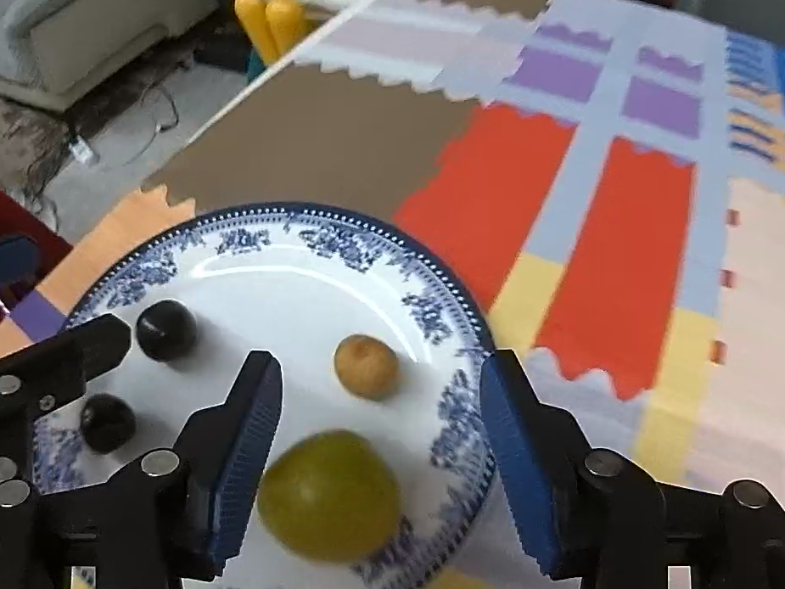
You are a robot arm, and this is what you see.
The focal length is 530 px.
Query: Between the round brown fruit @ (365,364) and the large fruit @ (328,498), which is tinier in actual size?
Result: the round brown fruit
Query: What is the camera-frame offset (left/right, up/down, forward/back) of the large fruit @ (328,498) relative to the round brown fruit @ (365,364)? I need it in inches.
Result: left 0.4 in; down 1.2 in; back 2.2 in
